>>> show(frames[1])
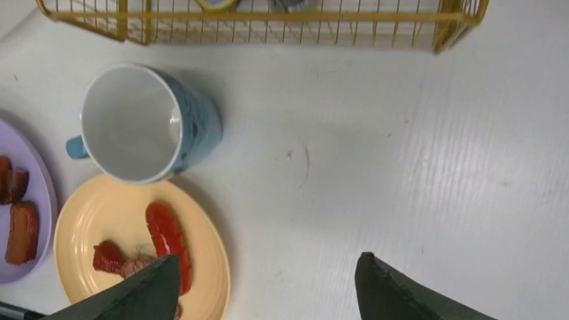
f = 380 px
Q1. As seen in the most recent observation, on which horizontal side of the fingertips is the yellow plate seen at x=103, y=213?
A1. left

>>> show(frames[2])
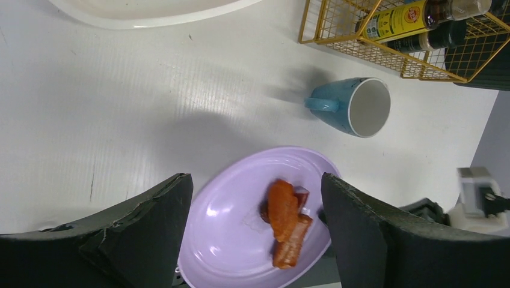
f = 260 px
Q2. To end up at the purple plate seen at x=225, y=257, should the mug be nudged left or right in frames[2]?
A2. left

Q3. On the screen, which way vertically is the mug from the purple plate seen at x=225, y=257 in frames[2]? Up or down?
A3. up

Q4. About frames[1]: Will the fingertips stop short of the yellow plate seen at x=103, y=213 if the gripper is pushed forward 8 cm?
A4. yep

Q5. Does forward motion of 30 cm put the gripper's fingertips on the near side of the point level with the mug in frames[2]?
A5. nope

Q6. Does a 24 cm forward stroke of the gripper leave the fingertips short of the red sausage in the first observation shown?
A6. nope

